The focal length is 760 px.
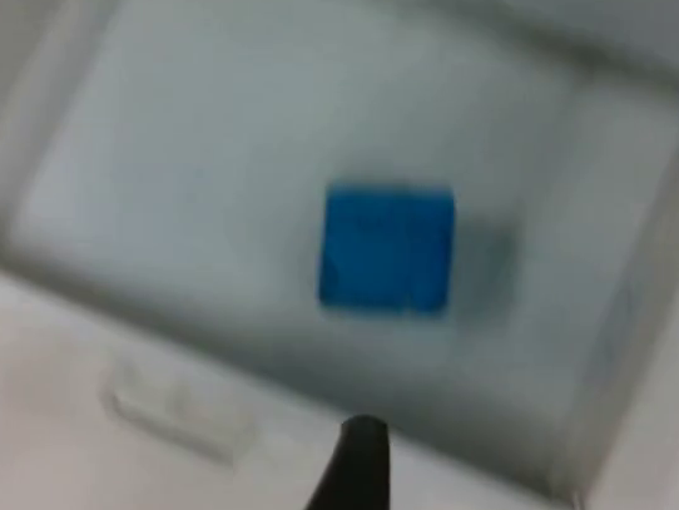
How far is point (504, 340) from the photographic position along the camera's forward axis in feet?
1.110

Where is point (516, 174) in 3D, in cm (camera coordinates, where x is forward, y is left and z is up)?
(35.9, -8.3, 3.8)

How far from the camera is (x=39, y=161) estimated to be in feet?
1.209

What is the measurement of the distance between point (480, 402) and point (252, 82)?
18.6 cm

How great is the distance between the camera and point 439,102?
14.18 inches

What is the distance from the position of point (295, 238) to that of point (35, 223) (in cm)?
12.1

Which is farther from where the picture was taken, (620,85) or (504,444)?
(620,85)

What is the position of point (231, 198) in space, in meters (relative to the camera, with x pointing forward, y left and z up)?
(0.360, 0.051, 0.027)

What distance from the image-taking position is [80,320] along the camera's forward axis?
347 mm

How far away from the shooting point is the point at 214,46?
37.7cm

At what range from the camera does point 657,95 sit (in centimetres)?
34.9

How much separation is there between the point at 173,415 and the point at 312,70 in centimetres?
17.3

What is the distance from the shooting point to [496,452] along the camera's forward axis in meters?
0.325

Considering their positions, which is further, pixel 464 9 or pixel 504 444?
pixel 464 9

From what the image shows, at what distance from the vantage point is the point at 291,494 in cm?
32.3

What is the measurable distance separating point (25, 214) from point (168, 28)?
11.3cm

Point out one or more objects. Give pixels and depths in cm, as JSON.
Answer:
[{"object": "block", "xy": [387, 249], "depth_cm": 29.0}, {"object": "open drawer", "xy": [330, 118], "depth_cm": 36.9}]

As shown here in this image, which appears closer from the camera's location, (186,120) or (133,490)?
(133,490)
